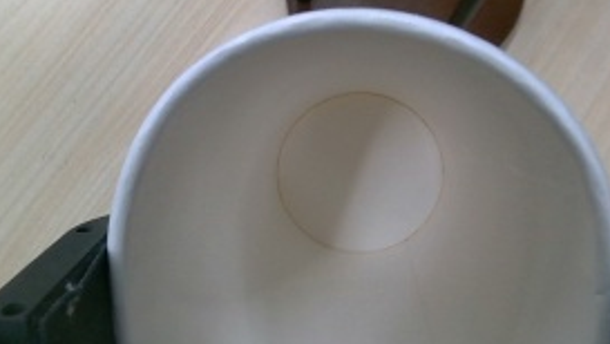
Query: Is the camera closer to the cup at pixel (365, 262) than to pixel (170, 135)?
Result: nope
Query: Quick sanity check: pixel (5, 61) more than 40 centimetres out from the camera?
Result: nope
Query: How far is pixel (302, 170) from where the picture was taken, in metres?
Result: That's 0.134 metres.
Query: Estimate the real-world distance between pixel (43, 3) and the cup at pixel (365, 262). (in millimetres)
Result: Around 206 millimetres.
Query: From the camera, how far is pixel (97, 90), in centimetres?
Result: It's roughly 22.5 centimetres from the lens.
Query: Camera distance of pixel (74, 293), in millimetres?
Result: Estimated at 69 millimetres.
